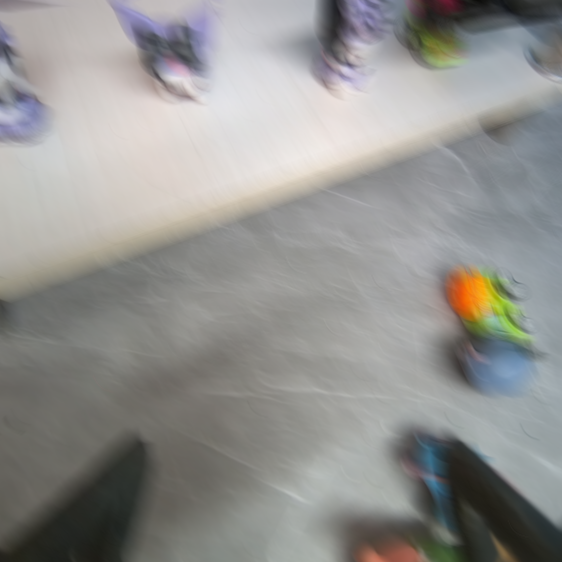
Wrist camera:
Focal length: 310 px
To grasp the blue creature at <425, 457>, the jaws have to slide right.
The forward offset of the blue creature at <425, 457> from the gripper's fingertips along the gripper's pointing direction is 0.055 meters.
